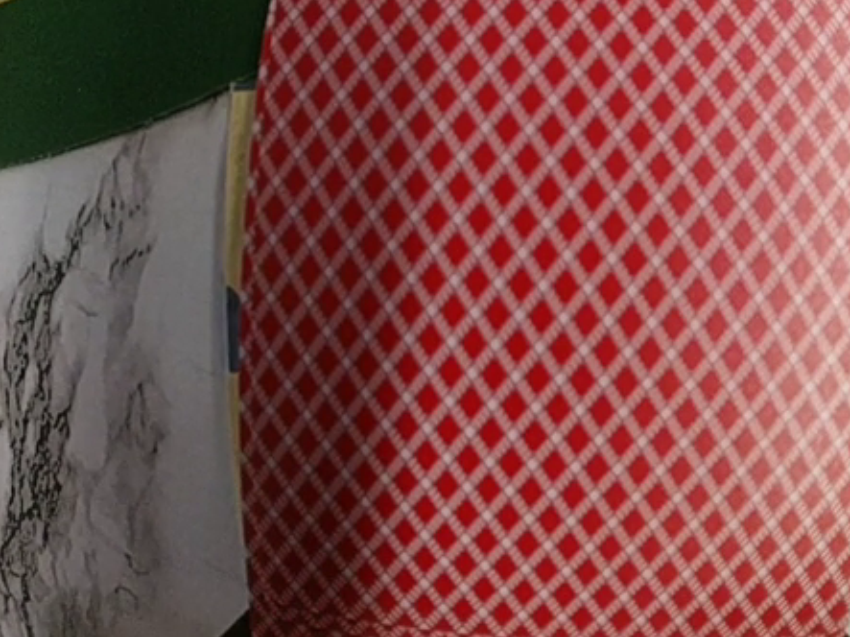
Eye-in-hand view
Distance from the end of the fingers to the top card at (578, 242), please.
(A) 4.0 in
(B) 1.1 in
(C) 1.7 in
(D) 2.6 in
(D)
